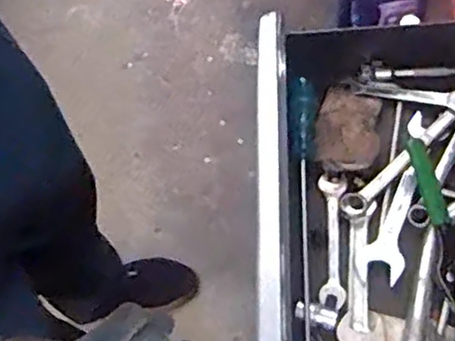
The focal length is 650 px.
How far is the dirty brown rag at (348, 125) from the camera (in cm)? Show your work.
Edges: (348, 88), (348, 173)
True span parallel to the image plane: about 9.3 cm
Span in the image = 173 - 88 = 85 px
Distance = focal length * true span / span in the image = 650 * 9.3 / 85 = 71.1 cm
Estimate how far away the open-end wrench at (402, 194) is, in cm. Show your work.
Edges: (420, 113), (365, 266)
True span parallel to the image plane: about 17.0 cm
Span in the image = sqrt((420 - 365)^2 + (266 - 113)^2) = 163 px
Distance = focal length * true span / span in the image = 650 * 17.0 / 163 = 67.8 cm
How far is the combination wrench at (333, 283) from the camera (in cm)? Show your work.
Edges: (332, 176), (332, 310)
True span parallel to the image plane: about 13.6 cm
Span in the image = 310 - 176 = 134 px
Distance = focal length * true span / span in the image = 650 * 13.6 / 134 = 66.0 cm
